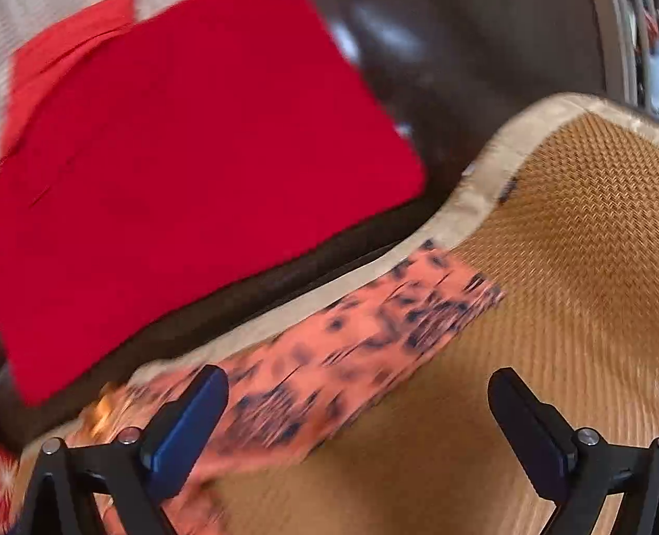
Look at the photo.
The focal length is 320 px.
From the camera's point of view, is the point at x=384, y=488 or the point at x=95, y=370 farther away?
The point at x=95, y=370 is more distant.
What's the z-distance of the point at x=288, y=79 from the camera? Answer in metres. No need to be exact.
Approximately 0.38 m.
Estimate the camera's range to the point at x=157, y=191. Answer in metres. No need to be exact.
Around 0.40 m.
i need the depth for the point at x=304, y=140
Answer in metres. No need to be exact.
It's 0.39 m away.
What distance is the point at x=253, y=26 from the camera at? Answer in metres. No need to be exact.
Its depth is about 0.37 m.
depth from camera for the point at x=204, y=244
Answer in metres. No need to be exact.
I'd say 0.41 m.
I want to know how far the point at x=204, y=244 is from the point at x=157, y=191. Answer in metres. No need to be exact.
Somewhere around 0.11 m.
